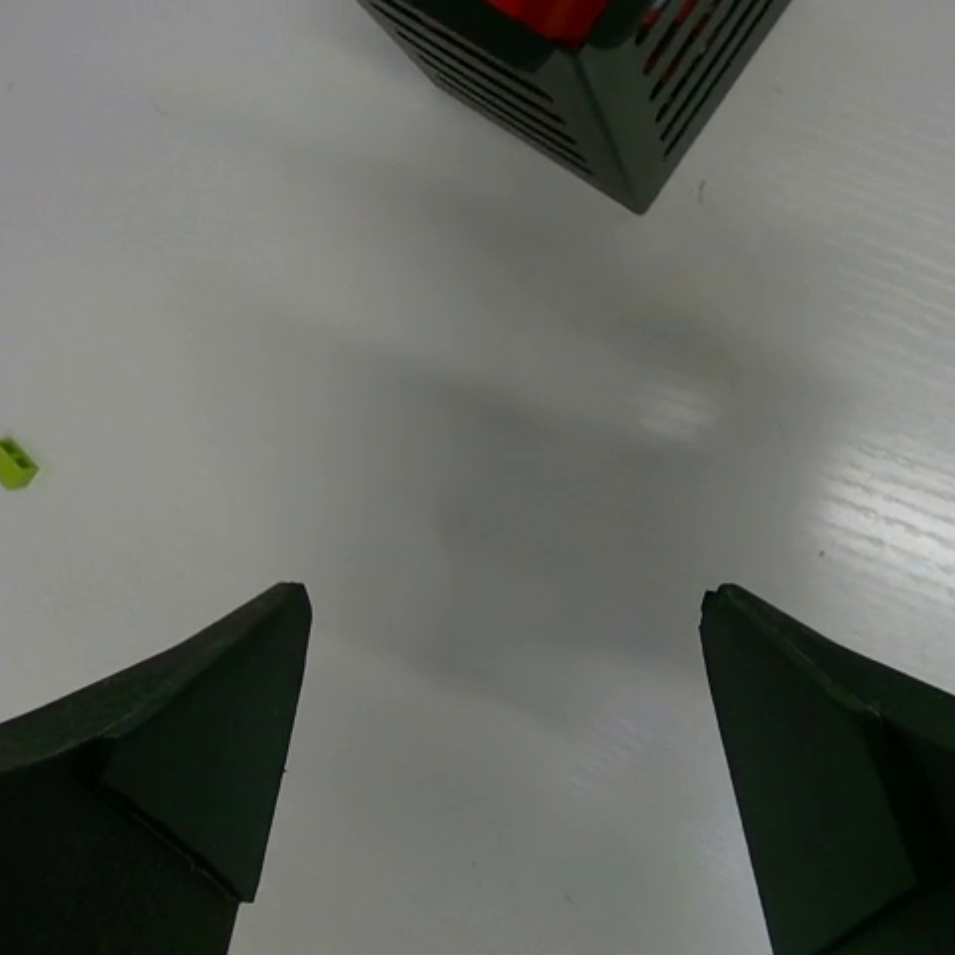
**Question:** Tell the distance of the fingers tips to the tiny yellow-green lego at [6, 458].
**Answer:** Around 8.6 inches to the tiny yellow-green lego at [6, 458].

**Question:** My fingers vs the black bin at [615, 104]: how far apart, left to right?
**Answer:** For the black bin at [615, 104]: 0.8 inches to the right.

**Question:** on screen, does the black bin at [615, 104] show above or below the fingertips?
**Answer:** In the camera image, the black bin at [615, 104] is above the fingertips.

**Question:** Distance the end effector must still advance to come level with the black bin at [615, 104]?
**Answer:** Around 2.4 inches to go.

